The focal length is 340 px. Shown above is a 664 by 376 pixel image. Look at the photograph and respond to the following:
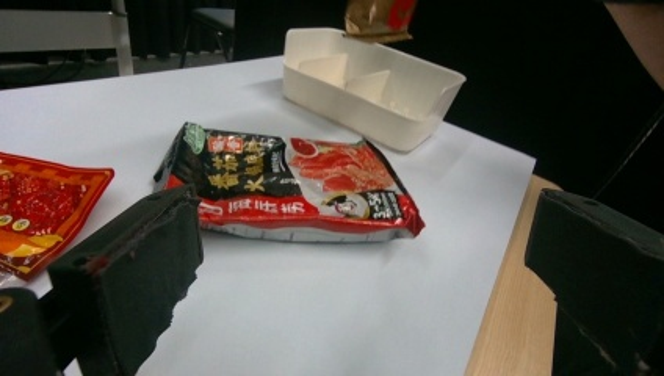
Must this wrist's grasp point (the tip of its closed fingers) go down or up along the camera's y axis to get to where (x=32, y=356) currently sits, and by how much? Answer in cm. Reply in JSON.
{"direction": "down", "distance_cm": 1.7}

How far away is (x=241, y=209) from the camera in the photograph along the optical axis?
0.247 m

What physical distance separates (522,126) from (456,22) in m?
0.311

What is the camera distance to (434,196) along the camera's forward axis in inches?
14.67

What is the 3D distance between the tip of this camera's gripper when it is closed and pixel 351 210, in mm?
158

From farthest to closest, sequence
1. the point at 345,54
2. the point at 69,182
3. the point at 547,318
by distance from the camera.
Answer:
the point at 345,54 > the point at 547,318 > the point at 69,182

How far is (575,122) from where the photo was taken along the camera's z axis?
2.321 ft

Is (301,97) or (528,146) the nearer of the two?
(301,97)

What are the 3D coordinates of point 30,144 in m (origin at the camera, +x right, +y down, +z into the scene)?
(-0.262, -0.038, 0.293)

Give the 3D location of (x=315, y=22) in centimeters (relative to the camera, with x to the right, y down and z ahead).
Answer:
(-6.7, -66.9, 136.8)

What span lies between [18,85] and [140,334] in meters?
2.142

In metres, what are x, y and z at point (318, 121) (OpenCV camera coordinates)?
(-0.019, -0.092, 0.467)

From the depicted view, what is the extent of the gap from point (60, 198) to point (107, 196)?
3.4cm

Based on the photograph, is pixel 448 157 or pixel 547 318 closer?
pixel 547 318

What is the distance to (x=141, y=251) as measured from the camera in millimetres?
66

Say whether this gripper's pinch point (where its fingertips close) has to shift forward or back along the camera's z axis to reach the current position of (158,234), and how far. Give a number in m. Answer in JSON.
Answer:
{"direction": "back", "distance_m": 0.043}

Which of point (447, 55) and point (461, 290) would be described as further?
point (447, 55)

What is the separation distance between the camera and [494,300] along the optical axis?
0.948ft

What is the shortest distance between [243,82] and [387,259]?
1.248ft

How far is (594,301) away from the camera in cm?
6.8

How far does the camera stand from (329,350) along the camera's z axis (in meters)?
0.201

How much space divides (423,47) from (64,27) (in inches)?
57.76

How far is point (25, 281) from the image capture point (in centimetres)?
19.2

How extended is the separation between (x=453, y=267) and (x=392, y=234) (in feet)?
0.206

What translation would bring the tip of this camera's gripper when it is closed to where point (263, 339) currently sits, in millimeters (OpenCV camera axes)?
(-49, 81, 84)

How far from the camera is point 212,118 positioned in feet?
1.330

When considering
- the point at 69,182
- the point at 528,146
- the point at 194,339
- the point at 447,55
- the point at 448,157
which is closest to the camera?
the point at 194,339
